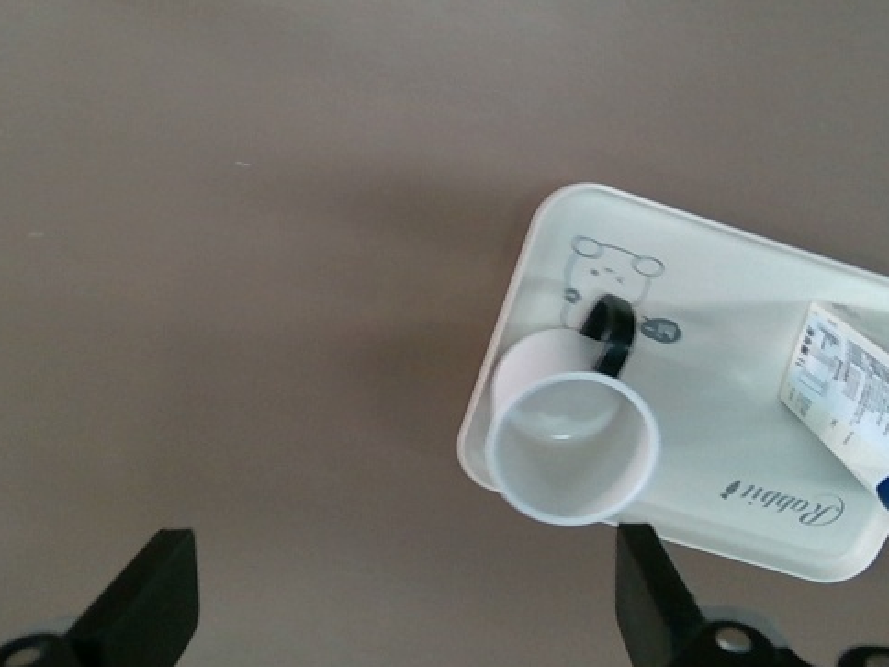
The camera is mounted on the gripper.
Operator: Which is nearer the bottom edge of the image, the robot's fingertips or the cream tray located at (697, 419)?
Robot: The robot's fingertips are nearer the bottom of the image than the cream tray located at (697, 419).
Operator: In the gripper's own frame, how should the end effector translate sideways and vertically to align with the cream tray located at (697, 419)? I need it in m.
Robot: Move the gripper 0.173 meters to the right and 0.065 meters down.
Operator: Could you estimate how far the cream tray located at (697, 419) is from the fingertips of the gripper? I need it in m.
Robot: I estimate 0.361 meters.
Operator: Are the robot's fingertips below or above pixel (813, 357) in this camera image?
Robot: In the camera image, the robot's fingertips are below pixel (813, 357).
